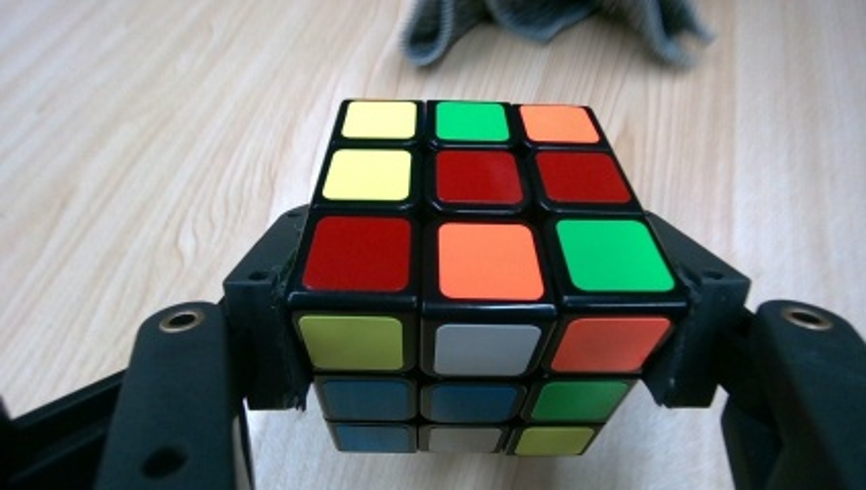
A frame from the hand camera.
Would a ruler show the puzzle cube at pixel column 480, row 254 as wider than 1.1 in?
Yes

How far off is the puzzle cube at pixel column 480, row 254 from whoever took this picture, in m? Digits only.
0.075

